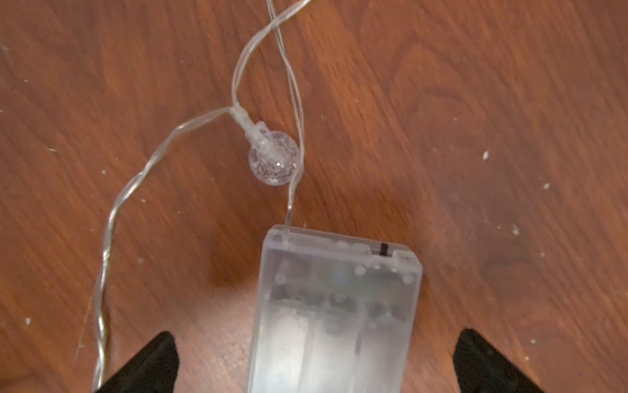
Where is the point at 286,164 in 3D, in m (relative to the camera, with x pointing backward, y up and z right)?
(-0.107, 0.011, -0.010)

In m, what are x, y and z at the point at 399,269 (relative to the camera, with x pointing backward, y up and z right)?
(-0.098, -0.022, 0.028)

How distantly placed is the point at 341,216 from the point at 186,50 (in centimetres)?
7.7

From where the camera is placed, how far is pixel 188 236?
113mm

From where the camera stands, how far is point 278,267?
10.0cm

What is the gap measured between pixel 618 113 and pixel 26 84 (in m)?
0.21

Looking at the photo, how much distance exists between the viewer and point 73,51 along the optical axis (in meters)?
0.10

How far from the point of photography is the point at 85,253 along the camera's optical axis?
0.12m

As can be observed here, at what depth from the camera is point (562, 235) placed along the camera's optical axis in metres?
0.11

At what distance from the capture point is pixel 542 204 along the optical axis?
0.11 meters

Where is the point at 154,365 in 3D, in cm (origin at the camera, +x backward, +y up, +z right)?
(-8.0, -4.0, -4.1)

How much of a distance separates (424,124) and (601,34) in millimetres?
64

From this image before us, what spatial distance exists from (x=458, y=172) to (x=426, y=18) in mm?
50

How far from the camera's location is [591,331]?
0.11m

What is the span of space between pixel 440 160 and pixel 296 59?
2.38 inches

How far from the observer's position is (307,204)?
0.11 m

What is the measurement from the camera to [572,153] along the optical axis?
0.10 meters

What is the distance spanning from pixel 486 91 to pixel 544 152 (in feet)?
0.10
